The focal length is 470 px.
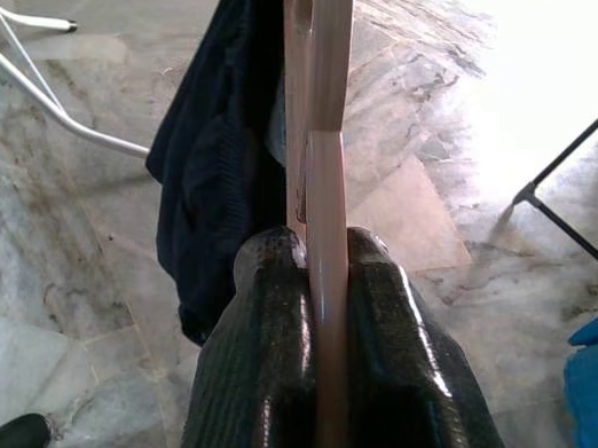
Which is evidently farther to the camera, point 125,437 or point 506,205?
point 506,205

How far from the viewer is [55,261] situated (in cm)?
82.5

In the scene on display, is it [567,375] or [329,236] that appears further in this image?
[567,375]

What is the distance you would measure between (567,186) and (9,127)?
1.38m

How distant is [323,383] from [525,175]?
4.416 feet

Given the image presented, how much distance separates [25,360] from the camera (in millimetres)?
715

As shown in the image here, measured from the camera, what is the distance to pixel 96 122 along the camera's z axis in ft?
3.40

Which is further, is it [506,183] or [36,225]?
[506,183]

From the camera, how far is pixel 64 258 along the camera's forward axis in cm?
83.2

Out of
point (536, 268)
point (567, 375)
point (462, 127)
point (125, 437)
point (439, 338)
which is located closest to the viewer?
point (439, 338)

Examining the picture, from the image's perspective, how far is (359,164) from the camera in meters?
1.15

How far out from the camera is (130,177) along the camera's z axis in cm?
96.7

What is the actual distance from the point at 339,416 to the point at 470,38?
5.931 ft

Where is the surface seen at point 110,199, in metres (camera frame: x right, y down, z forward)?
(-0.382, -0.049, 0.926)

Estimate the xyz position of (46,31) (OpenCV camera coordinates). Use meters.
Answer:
(-0.658, -0.501, 1.190)

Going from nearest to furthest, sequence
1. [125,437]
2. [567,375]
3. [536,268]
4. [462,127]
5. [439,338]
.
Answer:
[439,338] → [125,437] → [567,375] → [536,268] → [462,127]

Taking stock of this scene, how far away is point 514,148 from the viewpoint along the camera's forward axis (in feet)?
4.34

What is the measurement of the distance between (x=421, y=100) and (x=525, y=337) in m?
0.72

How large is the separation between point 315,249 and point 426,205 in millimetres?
1087

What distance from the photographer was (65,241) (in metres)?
0.85

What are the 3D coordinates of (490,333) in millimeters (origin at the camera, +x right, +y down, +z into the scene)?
(383, 221, 941)

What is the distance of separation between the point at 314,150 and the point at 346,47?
1.6 cm

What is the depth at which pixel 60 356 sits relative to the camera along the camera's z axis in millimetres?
730
